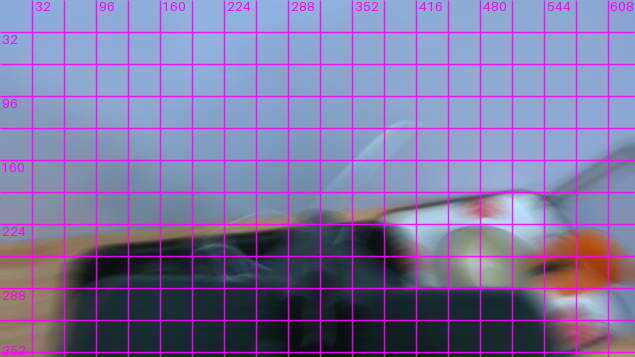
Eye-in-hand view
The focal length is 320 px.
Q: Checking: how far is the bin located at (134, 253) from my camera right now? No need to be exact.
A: 36 cm
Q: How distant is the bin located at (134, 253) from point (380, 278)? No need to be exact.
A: 37 cm
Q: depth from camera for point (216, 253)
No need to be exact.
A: 38 cm
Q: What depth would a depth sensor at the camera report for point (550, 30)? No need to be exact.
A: 29 cm
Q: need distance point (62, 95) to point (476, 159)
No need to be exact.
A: 48 cm
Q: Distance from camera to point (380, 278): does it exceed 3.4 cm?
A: yes
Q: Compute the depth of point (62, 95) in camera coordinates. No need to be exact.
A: 23 cm
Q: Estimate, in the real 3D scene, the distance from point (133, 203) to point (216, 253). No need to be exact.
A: 11 cm
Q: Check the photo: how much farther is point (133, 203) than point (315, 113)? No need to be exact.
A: 6 cm
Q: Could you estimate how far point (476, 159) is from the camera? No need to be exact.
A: 47 cm
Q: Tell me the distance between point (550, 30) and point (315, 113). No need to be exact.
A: 23 cm
